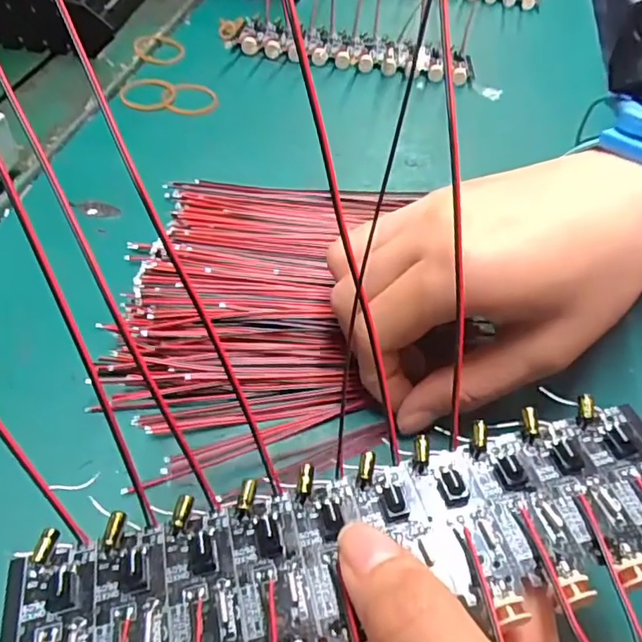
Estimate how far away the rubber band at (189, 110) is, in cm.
32.7
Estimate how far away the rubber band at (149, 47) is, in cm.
36.0
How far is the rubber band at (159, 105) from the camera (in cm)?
32.6
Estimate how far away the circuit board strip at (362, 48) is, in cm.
38.1
